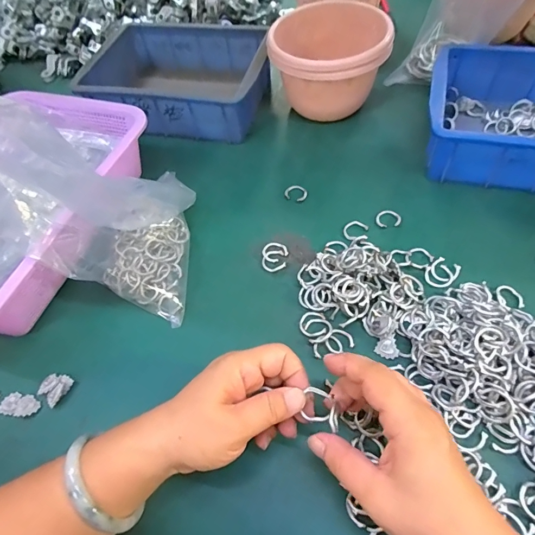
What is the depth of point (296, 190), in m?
0.453
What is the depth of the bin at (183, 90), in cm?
54.6
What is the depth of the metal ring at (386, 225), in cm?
42.0
